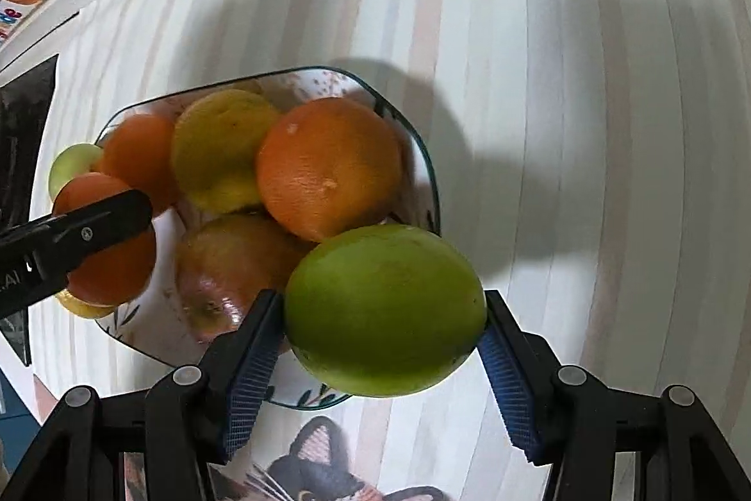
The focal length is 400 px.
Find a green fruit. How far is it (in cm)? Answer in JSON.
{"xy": [386, 308], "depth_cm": 9.1}
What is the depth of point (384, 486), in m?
0.167
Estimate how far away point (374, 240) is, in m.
0.104
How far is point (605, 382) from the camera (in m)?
0.141
